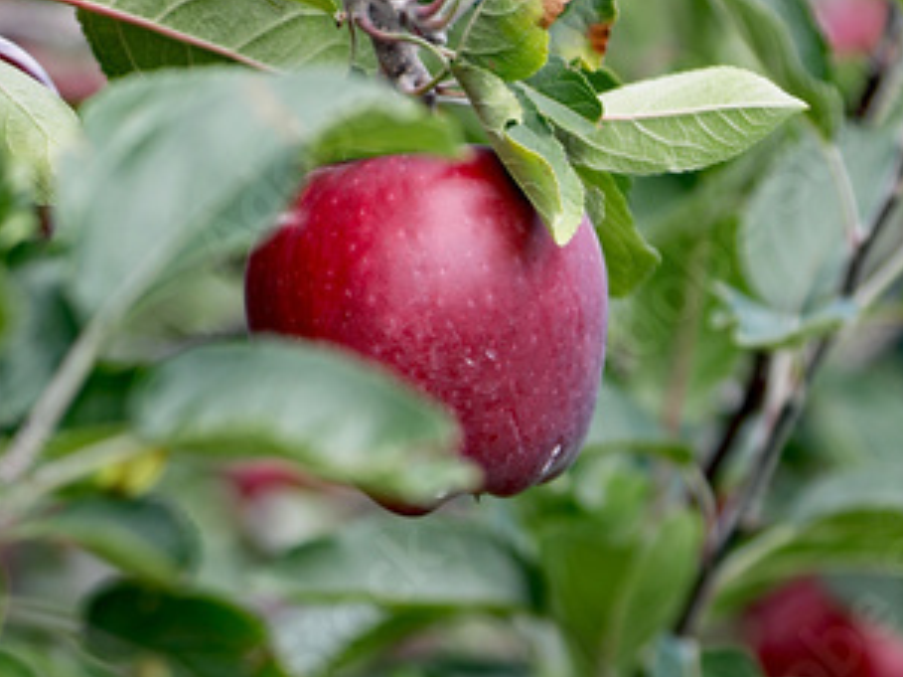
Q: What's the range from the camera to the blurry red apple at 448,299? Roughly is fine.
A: It's roughly 70cm from the lens.
